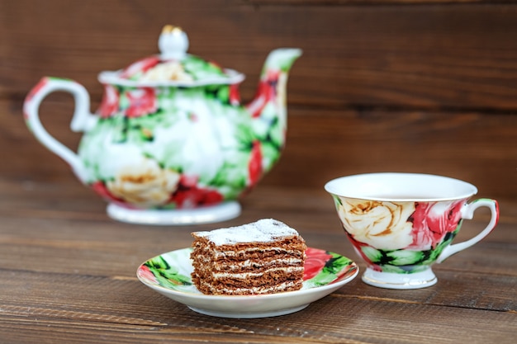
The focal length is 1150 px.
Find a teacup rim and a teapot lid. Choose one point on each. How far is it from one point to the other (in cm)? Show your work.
Teacup rim: at (393, 175), depth ≈ 82.3 cm
Teapot lid: at (172, 66), depth ≈ 95.6 cm
Difference across the image ≈ 19.1 cm
Depth difference = 95.6 − 82.3 = 13.3 cm
Straight-line distance = √(difference across the image² + depth difference²) = √(19.1² + 13.3²) = 23.3 cm
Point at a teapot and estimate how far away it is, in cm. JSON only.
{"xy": [172, 134], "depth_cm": 93.9}
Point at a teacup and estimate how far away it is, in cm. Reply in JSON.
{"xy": [405, 223], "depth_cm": 75.2}
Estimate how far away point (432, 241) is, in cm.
75.9
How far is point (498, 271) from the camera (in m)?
0.816
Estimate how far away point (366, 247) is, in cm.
77.2
